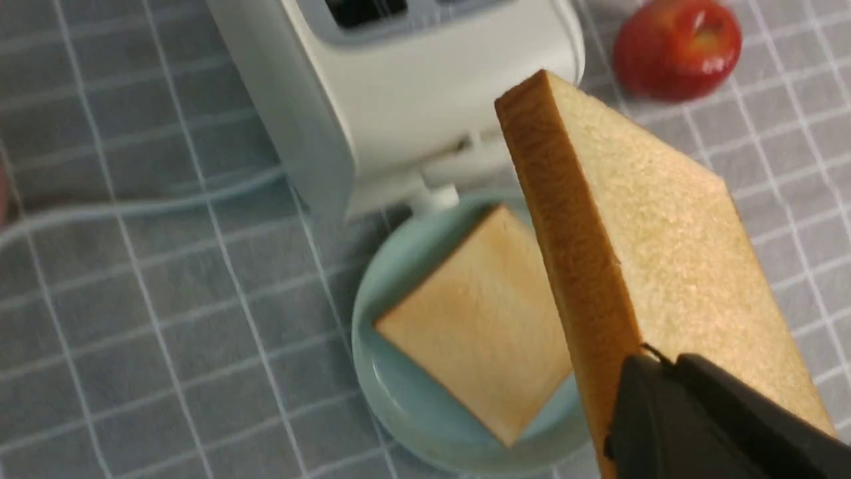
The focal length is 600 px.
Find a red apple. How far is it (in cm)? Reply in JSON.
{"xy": [677, 48], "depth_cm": 38.7}
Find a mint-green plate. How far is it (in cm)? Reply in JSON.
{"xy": [398, 406], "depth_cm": 37.7}
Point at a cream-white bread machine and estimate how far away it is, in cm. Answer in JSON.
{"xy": [398, 100], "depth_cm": 23.4}
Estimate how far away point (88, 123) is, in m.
0.348
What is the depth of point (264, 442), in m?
0.350
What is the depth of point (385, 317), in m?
0.344
